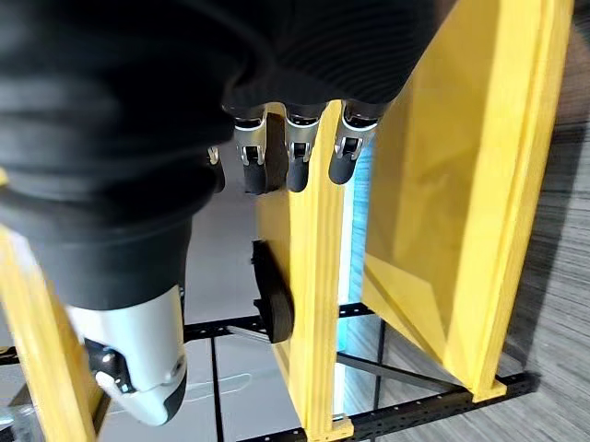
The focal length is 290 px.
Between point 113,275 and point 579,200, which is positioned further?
point 579,200

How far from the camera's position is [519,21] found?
42.8cm

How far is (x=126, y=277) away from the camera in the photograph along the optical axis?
2.44 inches

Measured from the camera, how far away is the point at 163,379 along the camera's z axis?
0.086 m

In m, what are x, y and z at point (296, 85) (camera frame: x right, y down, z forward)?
(0.004, -0.038, 0.073)

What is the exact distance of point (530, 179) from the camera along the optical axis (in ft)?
1.461

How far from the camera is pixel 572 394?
1.760 feet

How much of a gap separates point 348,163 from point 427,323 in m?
0.612

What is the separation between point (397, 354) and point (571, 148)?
76.6 cm

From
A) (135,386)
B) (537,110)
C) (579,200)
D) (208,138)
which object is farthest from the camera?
(579,200)

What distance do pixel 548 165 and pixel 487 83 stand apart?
0.222 metres

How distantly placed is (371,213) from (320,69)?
2.610ft

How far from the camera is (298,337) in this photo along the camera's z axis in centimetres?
45.0

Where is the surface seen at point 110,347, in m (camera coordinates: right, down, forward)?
(-0.044, 0.029, 0.075)

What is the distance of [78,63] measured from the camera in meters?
0.038

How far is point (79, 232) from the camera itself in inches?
2.04

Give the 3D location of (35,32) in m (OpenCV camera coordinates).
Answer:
(-0.029, -0.024, 0.034)

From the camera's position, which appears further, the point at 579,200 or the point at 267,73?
the point at 579,200

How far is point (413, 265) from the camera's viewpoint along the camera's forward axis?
0.675 metres

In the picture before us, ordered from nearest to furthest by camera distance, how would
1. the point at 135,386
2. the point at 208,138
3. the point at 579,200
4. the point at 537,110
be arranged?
1. the point at 208,138
2. the point at 135,386
3. the point at 537,110
4. the point at 579,200

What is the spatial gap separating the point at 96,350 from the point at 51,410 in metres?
0.411

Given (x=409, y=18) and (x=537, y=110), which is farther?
(x=537, y=110)

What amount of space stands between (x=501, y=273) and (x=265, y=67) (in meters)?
0.573
